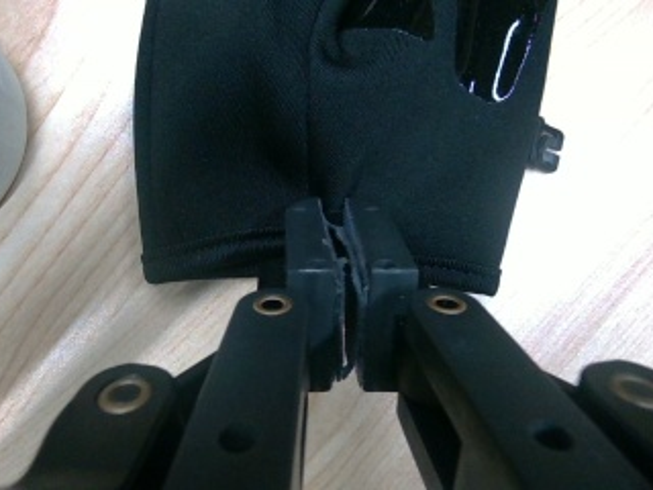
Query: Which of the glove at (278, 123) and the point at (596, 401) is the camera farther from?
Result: The glove at (278, 123).
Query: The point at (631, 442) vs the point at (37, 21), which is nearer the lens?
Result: The point at (631, 442).
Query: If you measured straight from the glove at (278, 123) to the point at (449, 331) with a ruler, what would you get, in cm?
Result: 5.5 cm.
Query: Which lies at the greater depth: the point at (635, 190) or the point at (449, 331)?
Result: The point at (635, 190).
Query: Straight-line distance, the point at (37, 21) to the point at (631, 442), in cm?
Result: 14.6 cm.
